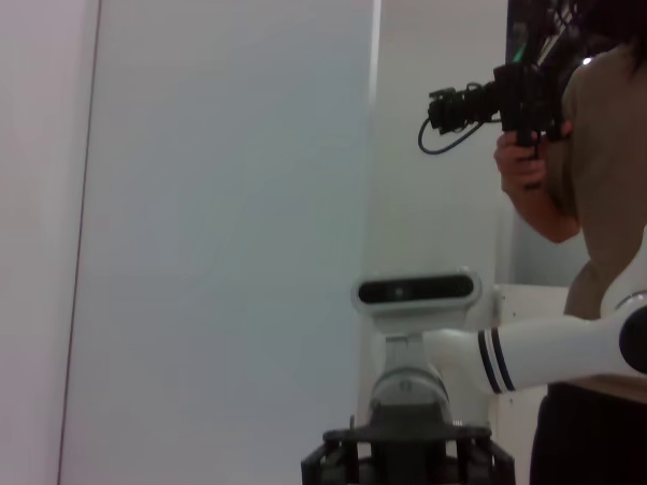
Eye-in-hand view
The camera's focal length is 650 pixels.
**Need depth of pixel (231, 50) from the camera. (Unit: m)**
0.792 m.

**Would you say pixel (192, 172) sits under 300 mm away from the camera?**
No.

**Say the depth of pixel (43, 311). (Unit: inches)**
29.9 in.

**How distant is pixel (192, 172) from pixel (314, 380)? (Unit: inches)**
11.4 in.

